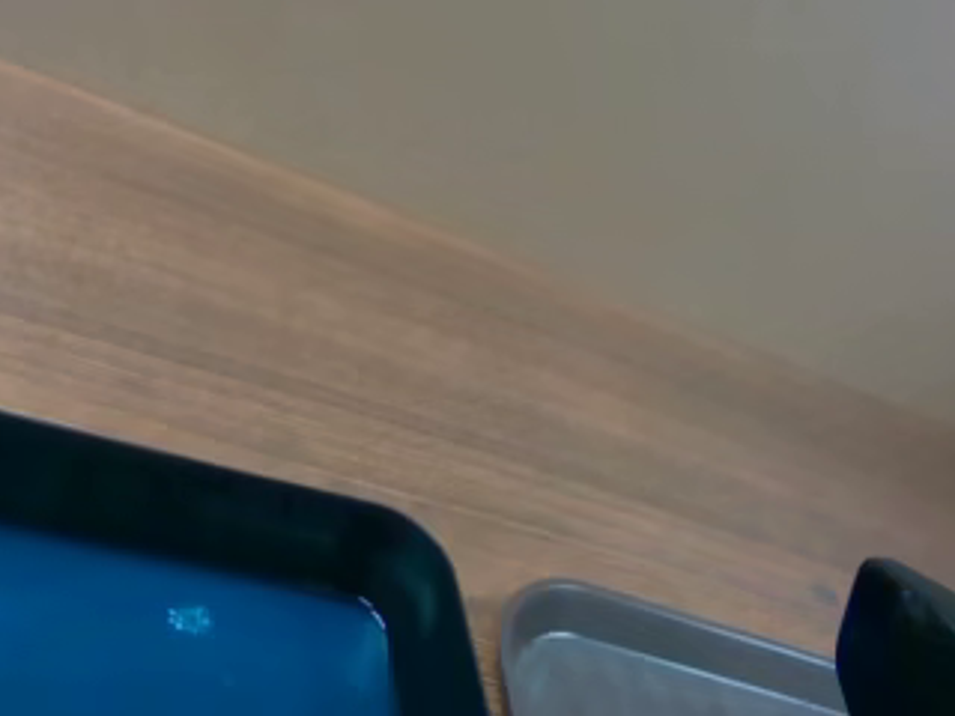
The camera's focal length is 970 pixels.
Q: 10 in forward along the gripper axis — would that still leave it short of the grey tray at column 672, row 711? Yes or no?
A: No
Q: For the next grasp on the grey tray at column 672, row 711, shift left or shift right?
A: Right
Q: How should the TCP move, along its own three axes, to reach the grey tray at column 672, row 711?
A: 4.6 in right, then 9.3 in down, then 7.2 in forward
